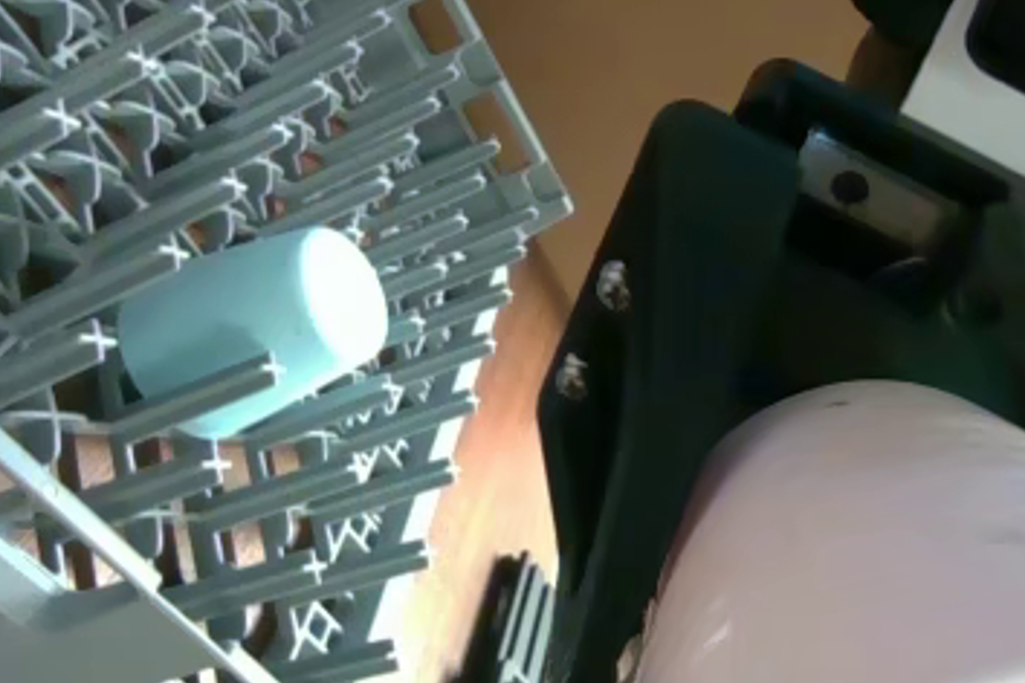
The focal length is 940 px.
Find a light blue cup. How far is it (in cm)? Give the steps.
Pixel: (276, 299)
Opposite edges: (140, 388), (370, 265)
Span in the image = sqrt((370 - 140)^2 + (388 - 265)^2) = 261 px
Real span: about 10.2 cm
Distance = focal length * real span / span in the image = 940 * 10.2 / 261 = 36.7 cm
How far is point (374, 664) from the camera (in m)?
0.367
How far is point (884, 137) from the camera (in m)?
0.147
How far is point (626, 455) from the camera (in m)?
0.121
